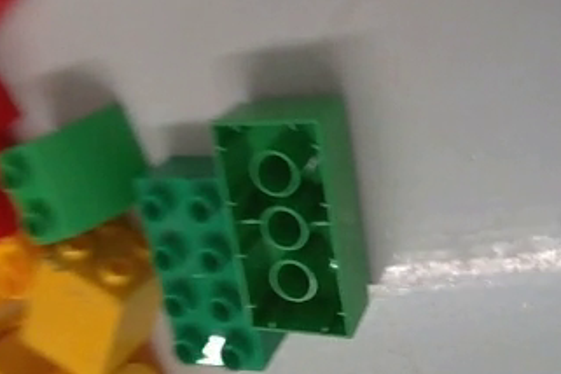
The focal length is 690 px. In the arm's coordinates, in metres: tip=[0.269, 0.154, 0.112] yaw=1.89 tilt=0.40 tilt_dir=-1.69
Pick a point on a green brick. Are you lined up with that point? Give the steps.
Green brick: at (282, 149)
Where the gripper would land: (429, 128)
Error right in the picture ~ -0.035 m
Error up in the picture ~ -0.004 m
Picture right, in the arm's axes = (cos(yaw), sin(yaw)) = (cos(1.89), sin(1.89)) = (-0.314, 0.949)
Picture up, in the arm's axes = (-sin(yaw), cos(yaw)) = (-0.949, -0.314)
Move = error right * picture right + error up * picture up = -0.035 * (-0.314, 0.949) + (-0.004) * (-0.949, -0.314) = (0.015, -0.032) m
New position = tip + move = (0.269, 0.154) + (0.015, -0.032) = (0.284, 0.122) m
Distance to move = sqrt(0.015**2 + (-0.032)**2) = 0.035 m
Lined up (within 0.02 m)? 0.035 >= 0.02, so no
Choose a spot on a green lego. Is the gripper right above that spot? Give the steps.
Green lego: at (69, 179)
Where the gripper would land: (429, 128)
Error right in the picture ~ -0.105 m
Error up in the picture ~ -0.023 m
Picture right, in the arm's axes = (cos(yaw), sin(yaw)) = (cos(1.89), sin(1.89)) = (-0.314, 0.949)
Picture up, in the arm's axes = (-sin(yaw), cos(yaw)) = (-0.949, -0.314)
Move = error right * picture right + error up * picture up = -0.105 * (-0.314, 0.949) + (-0.023) * (-0.949, -0.314) = (0.055, -0.092) m
New position = tip + move = (0.269, 0.154) + (0.055, -0.092) = (0.324, 0.062) m
Distance to move = sqrt(0.055**2 + (-0.092)**2) = 0.107 m
Lined up (within 0.02 m)? 0.107 >= 0.02, so no
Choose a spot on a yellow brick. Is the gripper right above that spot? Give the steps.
Yellow brick: at (96, 292)
Where the gripper would land: (429, 128)
Error right in the picture ~ -0.091 m
Error up in the picture ~ -0.054 m
Picture right, in the arm's axes = (cos(yaw), sin(yaw)) = (cos(1.89), sin(1.89)) = (-0.314, 0.949)
Picture up, in the arm's axes = (-sin(yaw), cos(yaw)) = (-0.949, -0.314)
Move = error right * picture right + error up * picture up = -0.091 * (-0.314, 0.949) + (-0.054) * (-0.949, -0.314) = (0.080, -0.069) m
New position = tip + move = (0.269, 0.154) + (0.080, -0.069) = (0.349, 0.085) m
Distance to move = sqrt(0.080**2 + (-0.069)**2) = 0.106 m
Lined up (within 0.02 m)? 0.106 >= 0.02, so no
